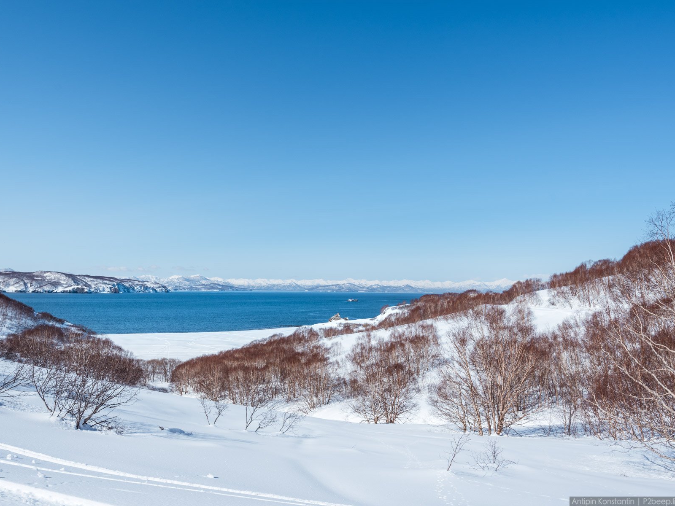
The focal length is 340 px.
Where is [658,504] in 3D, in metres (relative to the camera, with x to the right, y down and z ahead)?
(6.91, 5.42, 7.08)

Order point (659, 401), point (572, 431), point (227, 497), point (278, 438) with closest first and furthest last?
point (227, 497) → point (659, 401) → point (278, 438) → point (572, 431)

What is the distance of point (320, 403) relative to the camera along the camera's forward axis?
37.6 m

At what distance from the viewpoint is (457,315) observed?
5431 cm

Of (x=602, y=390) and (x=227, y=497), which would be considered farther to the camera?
(x=602, y=390)

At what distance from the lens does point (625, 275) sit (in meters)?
30.8

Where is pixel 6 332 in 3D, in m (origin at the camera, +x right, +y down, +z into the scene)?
(-42.61, 10.28, 45.16)

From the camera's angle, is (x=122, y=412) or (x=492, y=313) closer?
(x=122, y=412)

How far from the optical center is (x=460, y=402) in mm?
25301

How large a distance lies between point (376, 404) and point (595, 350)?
20.1 metres

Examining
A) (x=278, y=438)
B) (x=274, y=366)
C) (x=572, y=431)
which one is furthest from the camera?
(x=274, y=366)

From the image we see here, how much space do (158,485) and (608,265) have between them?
6495 centimetres

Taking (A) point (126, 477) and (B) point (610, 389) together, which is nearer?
(A) point (126, 477)

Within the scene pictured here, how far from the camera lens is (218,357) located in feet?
159

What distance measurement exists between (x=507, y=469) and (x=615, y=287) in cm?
3616

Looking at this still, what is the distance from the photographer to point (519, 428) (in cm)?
2700

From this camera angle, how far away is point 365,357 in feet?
146

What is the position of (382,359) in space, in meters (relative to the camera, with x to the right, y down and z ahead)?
(5.46, 12.89, 40.84)

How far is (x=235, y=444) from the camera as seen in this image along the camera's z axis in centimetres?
1090

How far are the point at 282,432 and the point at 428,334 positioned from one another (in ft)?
124

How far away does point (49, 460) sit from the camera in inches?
262

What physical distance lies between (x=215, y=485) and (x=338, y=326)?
6646 centimetres

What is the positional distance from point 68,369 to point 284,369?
33.8 m
